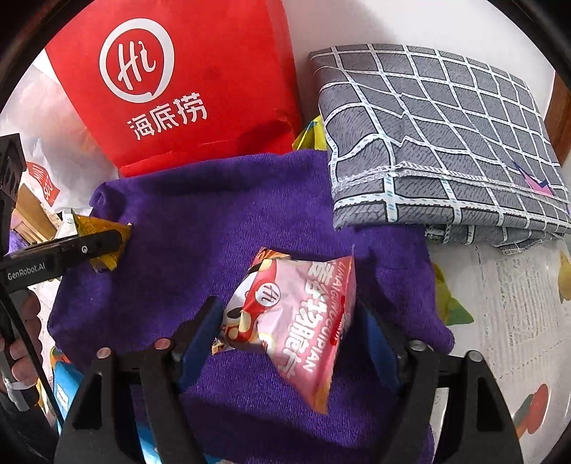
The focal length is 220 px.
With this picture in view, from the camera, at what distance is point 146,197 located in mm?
212

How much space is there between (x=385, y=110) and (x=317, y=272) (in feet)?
0.43

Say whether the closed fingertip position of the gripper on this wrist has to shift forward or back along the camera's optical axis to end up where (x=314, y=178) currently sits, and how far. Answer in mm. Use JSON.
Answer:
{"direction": "forward", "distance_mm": 37}

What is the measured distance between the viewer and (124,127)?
5.99 inches

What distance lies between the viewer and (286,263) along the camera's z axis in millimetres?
103

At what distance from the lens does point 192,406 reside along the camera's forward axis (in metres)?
0.11

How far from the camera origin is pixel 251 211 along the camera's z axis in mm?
181

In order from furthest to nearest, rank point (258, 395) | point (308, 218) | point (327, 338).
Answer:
point (308, 218), point (258, 395), point (327, 338)

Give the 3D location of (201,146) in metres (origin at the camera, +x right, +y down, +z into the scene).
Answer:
(-0.082, -0.090, 0.179)

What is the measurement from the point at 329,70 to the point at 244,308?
21.4 centimetres

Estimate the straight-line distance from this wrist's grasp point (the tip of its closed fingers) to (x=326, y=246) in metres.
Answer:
0.04

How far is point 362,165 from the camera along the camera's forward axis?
0.12 metres

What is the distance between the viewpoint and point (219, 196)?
0.20 m

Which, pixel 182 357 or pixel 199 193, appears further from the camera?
pixel 199 193

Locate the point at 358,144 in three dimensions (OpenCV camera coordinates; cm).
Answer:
(4.3, -6.2, 12.3)

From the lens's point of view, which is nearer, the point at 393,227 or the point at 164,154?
the point at 393,227

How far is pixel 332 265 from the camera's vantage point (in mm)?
106

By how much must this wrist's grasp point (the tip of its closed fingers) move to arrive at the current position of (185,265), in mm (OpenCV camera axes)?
(-88, -18, 38)

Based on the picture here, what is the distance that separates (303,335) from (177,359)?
0.05m

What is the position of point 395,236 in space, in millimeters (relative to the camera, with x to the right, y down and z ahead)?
(62, -3, 119)

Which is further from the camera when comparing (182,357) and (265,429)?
(265,429)

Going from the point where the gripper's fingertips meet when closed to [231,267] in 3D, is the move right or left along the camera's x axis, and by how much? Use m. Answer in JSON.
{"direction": "left", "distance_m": 0.045}

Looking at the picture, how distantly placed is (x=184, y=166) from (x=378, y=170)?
17.4 cm

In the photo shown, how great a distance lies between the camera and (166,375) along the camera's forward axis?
2.09 inches

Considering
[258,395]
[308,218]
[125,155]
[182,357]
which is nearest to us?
[182,357]

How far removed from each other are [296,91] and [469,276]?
0.751 ft

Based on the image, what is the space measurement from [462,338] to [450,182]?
0.10 metres
